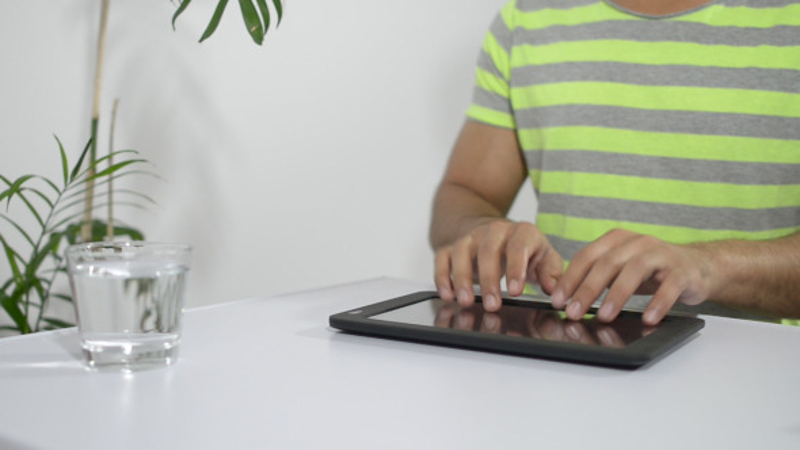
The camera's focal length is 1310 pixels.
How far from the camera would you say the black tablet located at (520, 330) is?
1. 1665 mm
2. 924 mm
2.

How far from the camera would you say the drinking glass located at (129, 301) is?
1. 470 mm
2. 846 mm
2.

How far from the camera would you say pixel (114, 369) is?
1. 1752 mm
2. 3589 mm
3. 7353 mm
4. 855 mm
4.

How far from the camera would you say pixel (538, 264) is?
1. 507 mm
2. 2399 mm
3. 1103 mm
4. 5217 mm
3.

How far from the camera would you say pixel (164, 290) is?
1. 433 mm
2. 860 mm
2.

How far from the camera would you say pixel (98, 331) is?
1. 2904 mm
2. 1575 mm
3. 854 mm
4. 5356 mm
3.

